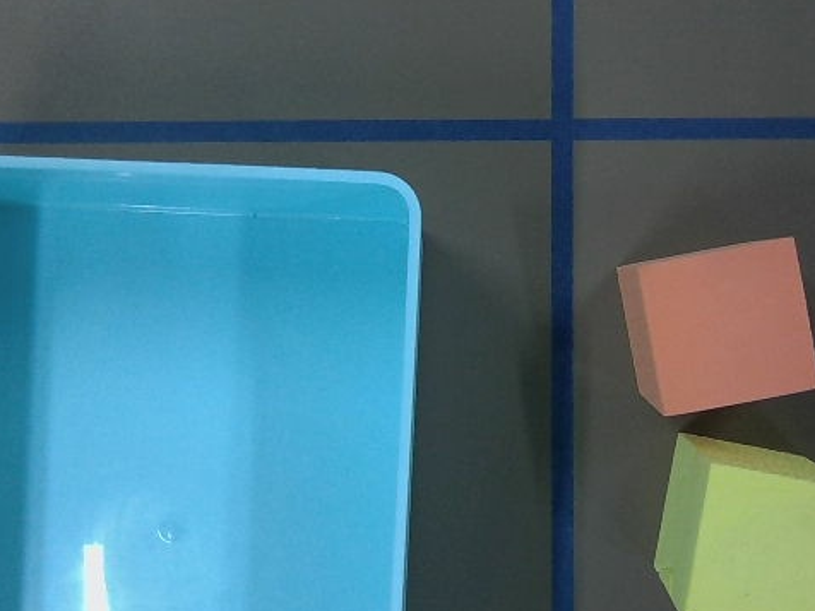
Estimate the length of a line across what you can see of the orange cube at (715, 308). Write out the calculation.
True size: about 6.2 cm
Opposite edges: (705, 251), (733, 404)
Size in the image = sqrt((733 - 705)^2 + (404 - 251)^2) = 156 px
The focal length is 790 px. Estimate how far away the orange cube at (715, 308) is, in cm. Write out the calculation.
Depth = focal length * true size / size in the image = 790 * 6.2 / 156 = 31.4 cm
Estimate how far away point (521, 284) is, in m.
0.375
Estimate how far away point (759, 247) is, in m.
0.313
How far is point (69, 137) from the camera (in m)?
0.382
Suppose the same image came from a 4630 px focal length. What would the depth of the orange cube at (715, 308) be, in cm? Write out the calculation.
Depth = focal length * true size / size in the image = 4630 * 6.2 / 156 = 184.0 cm
